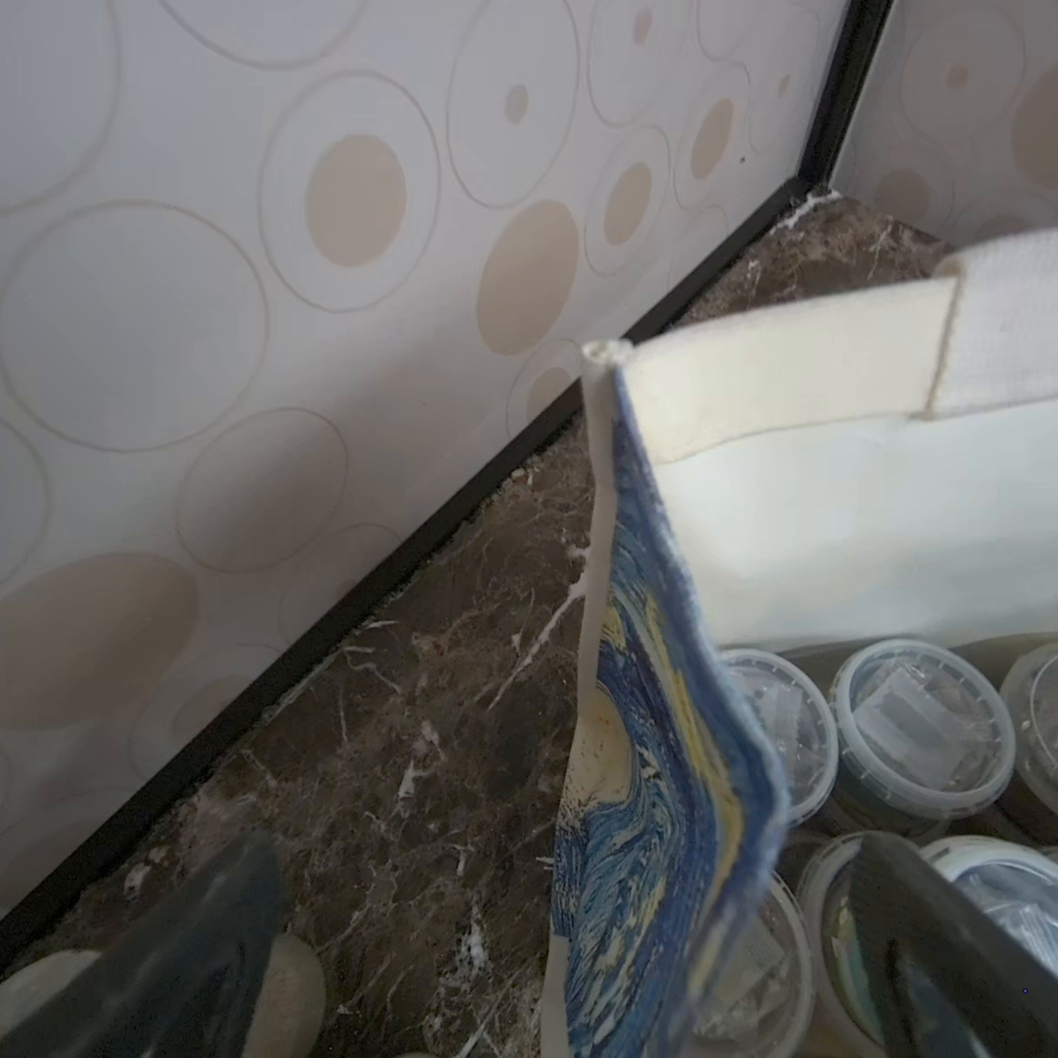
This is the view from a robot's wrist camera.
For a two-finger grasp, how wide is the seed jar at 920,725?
2.7 in
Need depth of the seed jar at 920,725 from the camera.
9.5 in
